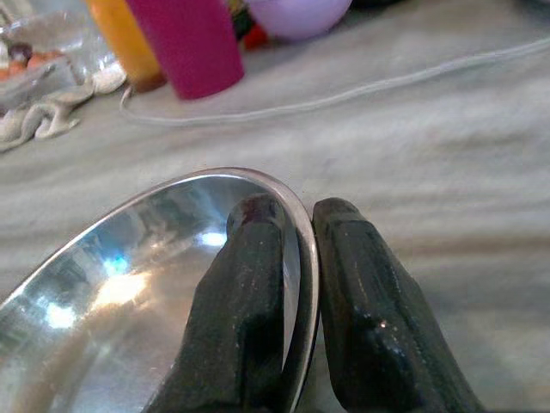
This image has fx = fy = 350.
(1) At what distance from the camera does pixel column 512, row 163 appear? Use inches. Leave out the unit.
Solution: 5.7
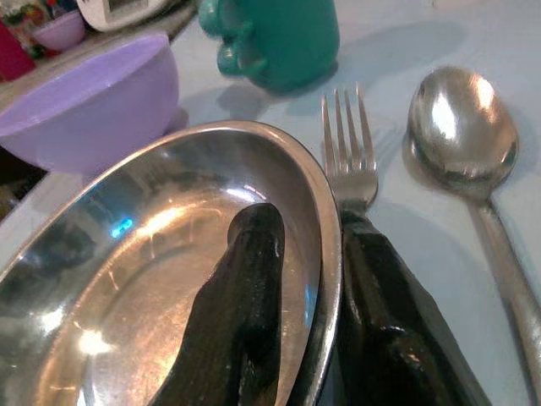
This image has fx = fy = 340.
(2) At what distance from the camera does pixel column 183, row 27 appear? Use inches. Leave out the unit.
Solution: 23.7
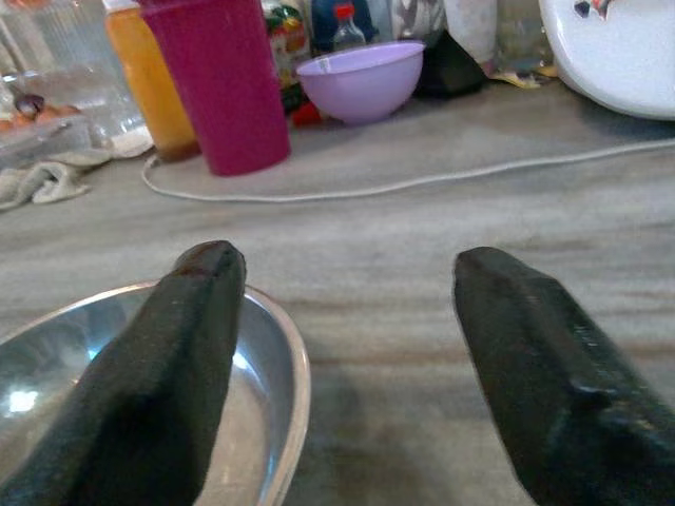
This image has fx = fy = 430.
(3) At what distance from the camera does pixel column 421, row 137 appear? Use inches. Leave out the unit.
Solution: 14.2
